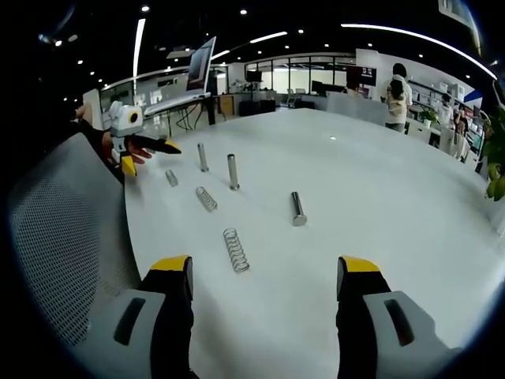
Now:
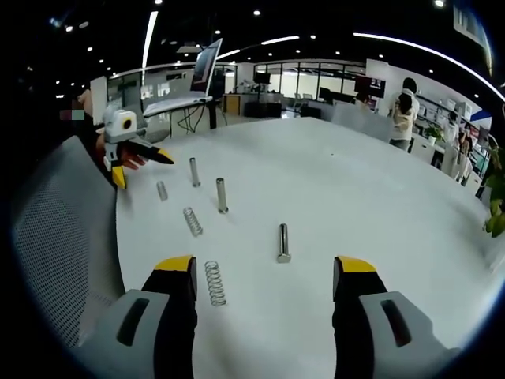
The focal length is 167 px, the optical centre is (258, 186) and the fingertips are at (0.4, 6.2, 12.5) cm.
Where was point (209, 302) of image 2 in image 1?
[231, 270]
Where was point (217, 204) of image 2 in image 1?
[228, 182]
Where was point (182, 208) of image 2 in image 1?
[194, 188]
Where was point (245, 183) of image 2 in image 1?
[252, 164]
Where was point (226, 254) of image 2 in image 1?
[243, 225]
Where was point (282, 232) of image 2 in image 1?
[294, 198]
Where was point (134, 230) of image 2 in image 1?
[146, 215]
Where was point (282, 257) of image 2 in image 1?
[297, 219]
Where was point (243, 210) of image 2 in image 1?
[253, 186]
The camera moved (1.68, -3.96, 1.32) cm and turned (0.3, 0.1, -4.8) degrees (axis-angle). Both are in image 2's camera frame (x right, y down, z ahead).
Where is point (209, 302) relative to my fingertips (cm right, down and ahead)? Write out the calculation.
In image 1: (231, 270)
Lens distortion: too large to triangulate
Estimated depth ≈ 14.2 cm
Right of the camera ≈ -5.3 cm
Down from the camera ≈ 12.5 cm
From the fingertips = (right, down, depth) - fingertips = (-5.3, 12.5, 14.2) - (0.4, 6.2, 12.5) = (-5.7, 6.3, 1.7) cm
Is that point where the fingertips would close? no
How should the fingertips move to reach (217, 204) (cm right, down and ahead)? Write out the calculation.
In image 1: (228, 182)
Lens distortion: small
Corrected for the turn = (228, 182) rotated by (-0.3, -0.1, 4.8) degrees = (228, 180)
Parallax in y = 180 - 204 = -24 px
Pixels from centre = 180 - 186 = -6 px
Depth = (focal length · move down - pixels from centre · move ahead) / parallax = (167 · (-3.96) - (-6) · 1.32) / (-24) = (-661.32 - (-7.92)) / (-24) = -653.4 / (-24) = 27.2 cm
Right of the camera ≈ -6.9 cm
Down from the camera ≈ 3.0 cm
From the fingertips = (right, down, depth) - fingertips = (-6.9, 3.0, 27.2) - (0.4, 6.2, 12.5) = (-7.3, -3.2, 14.7) cm
Is that point where the fingertips would close? no
